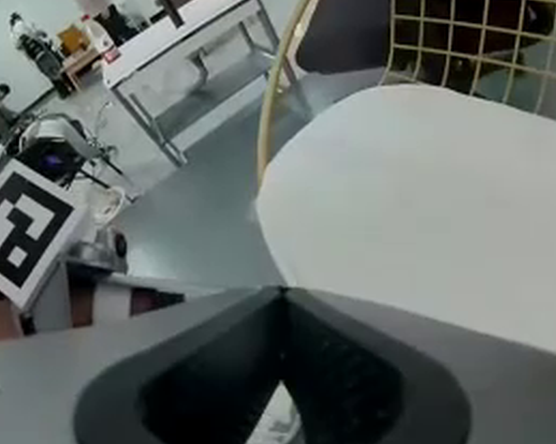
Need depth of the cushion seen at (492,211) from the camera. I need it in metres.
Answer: The cushion seen at (492,211) lies at roughly 0.264 m from the camera.
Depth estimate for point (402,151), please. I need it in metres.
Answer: In this image, the depth of point (402,151) is roughly 0.339 m.
